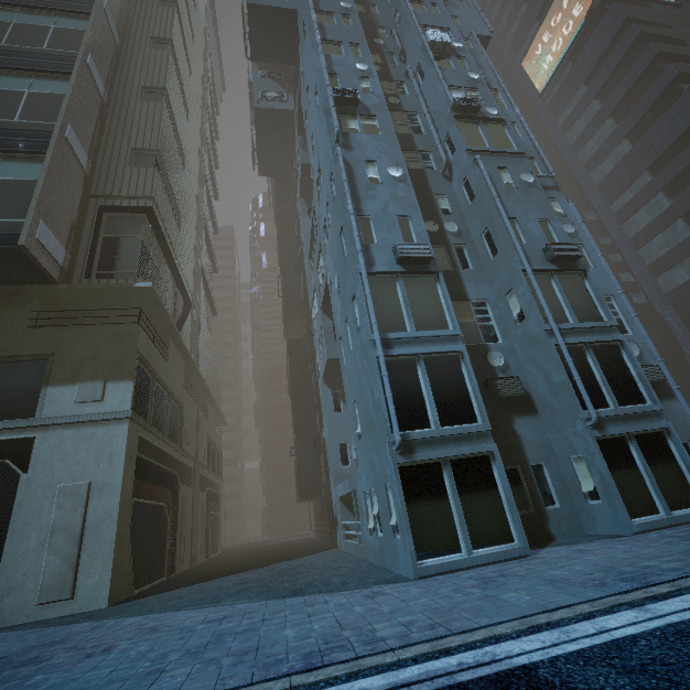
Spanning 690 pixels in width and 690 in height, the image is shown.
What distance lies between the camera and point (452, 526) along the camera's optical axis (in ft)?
28.4

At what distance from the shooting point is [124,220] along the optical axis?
18.4m

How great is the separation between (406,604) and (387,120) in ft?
56.8

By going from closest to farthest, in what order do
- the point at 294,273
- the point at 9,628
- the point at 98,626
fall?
the point at 98,626 → the point at 9,628 → the point at 294,273

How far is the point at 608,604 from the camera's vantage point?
4.68m

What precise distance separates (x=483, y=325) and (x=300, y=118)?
68.3ft

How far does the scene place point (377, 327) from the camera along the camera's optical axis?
407 inches

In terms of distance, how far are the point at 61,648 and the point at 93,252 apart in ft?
52.1

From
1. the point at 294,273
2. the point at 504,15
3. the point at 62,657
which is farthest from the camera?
the point at 504,15

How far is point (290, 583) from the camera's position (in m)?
9.99

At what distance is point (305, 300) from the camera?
26989mm

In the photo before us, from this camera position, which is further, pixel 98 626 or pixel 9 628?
pixel 9 628

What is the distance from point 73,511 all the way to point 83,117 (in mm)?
18636

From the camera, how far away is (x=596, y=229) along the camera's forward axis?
31.0m

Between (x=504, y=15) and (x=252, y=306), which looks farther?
(x=252, y=306)

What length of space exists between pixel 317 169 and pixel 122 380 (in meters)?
13.2

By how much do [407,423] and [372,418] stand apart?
126cm

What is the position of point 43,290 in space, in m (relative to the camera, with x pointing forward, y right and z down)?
(14.89, -12.70, -2.29)

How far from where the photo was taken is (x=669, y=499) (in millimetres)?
9892

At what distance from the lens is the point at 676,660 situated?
3153 mm

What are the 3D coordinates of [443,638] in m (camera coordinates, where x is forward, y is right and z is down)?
(4.42, 1.25, 3.71)

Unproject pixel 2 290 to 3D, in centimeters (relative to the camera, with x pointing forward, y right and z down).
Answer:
(1455, -1409, -224)

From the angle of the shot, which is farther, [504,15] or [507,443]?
[504,15]
